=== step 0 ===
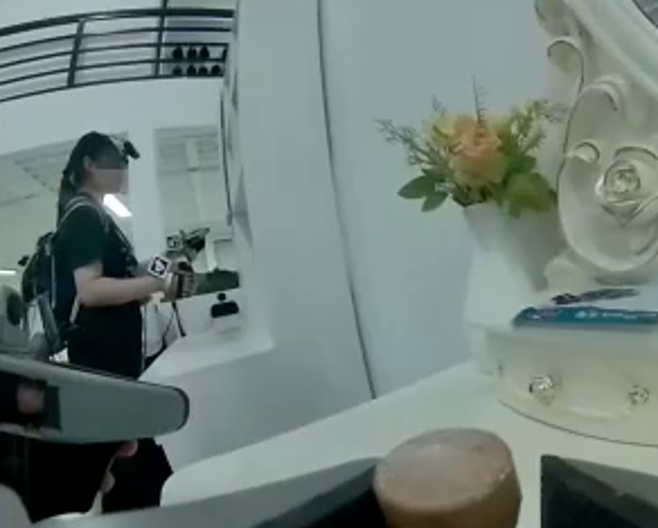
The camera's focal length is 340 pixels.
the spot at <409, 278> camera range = 68.1 cm
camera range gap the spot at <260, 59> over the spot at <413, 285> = 30.2 cm
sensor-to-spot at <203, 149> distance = 355.0 cm
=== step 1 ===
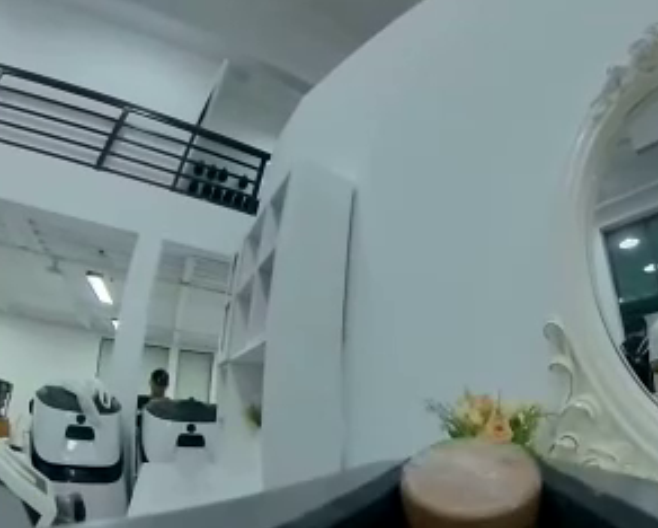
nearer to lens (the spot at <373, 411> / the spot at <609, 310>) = the spot at <609, 310>
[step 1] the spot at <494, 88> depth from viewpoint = 71.7 cm
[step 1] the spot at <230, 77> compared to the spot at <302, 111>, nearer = the spot at <302, 111>
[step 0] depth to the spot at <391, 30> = 62.5 cm
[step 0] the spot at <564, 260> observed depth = 29.1 cm
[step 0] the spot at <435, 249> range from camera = 57.7 cm
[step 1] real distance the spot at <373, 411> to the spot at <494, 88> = 87.9 cm
